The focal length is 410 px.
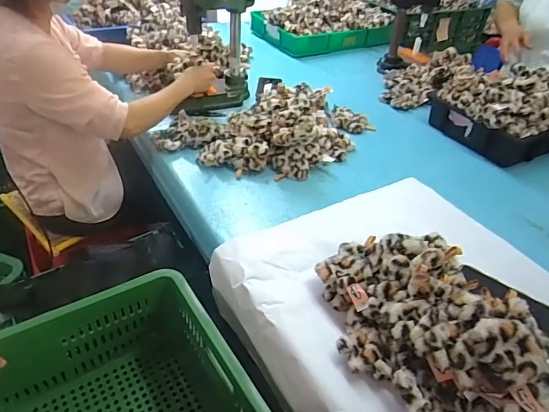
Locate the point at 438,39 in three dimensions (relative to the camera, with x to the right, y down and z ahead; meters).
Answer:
(0.893, -0.905, 2.210)

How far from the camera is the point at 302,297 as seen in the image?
657mm

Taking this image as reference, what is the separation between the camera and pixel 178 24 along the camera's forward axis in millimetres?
1404

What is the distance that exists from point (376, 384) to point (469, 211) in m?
1.275

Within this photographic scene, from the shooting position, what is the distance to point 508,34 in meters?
1.537

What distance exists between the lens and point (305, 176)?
3.122 ft

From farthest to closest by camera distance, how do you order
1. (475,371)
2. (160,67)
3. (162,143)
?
(160,67)
(162,143)
(475,371)

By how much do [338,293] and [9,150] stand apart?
85.5 centimetres

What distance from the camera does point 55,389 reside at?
2.488 feet

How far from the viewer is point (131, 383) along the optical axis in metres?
0.786

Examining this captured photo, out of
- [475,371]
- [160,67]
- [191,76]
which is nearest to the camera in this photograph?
[475,371]

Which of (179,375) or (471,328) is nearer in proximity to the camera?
(471,328)

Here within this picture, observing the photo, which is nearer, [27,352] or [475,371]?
[475,371]

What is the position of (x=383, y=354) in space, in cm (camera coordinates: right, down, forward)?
(15.4, 21.1, 57.8)

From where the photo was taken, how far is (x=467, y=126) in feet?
3.624

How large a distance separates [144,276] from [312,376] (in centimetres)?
36.8

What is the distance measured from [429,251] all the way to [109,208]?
84.1 centimetres

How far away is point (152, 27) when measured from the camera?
4.605ft

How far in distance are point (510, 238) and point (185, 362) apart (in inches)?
49.17

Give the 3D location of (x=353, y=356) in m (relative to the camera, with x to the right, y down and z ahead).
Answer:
(0.110, 0.210, 0.571)

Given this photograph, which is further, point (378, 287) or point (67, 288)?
point (67, 288)

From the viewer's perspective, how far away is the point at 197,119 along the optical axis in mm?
1052

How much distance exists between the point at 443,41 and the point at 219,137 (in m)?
1.696
